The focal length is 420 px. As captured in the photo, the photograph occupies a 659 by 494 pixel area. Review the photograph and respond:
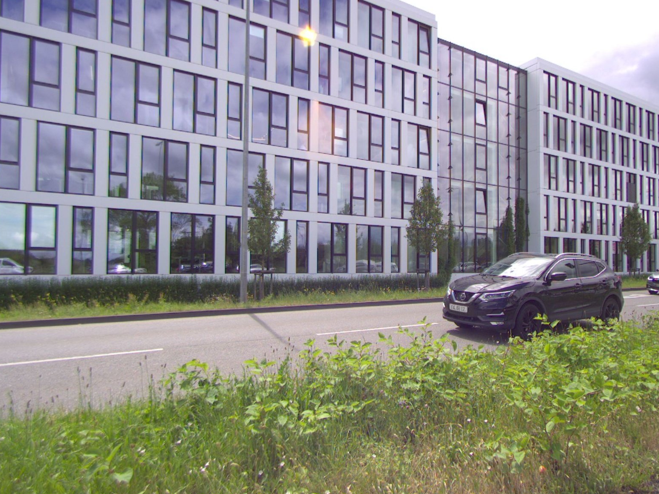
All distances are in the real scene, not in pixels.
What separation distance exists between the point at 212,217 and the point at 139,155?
441cm

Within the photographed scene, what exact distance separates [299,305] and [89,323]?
4928 millimetres

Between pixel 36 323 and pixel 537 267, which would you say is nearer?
pixel 36 323

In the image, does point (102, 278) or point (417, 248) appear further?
point (417, 248)

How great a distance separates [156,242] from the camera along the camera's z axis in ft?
70.3

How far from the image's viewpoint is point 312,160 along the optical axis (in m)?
25.4

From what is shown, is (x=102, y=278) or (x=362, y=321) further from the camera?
(x=102, y=278)

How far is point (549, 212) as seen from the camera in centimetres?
3580

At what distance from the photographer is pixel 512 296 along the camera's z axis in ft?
25.1

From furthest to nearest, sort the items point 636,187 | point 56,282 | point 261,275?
point 636,187 → point 261,275 → point 56,282

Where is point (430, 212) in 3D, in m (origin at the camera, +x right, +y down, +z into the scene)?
(5.60, -1.83, 22.82)

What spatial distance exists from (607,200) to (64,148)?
4452cm

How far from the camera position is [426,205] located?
22.8 meters

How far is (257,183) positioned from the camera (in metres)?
19.2

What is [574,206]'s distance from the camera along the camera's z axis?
123 feet

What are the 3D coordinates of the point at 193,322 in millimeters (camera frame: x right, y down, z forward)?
(-2853, 1530, 9108)

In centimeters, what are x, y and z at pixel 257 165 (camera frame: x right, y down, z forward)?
(-325, -358, 1962)

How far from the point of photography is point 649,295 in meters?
14.9

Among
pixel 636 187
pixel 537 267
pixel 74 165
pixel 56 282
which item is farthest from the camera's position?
pixel 636 187

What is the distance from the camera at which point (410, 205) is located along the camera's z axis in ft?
77.5

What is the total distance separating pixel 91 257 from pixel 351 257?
1376 cm

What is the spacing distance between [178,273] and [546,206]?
3048 cm

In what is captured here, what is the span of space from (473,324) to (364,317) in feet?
8.07
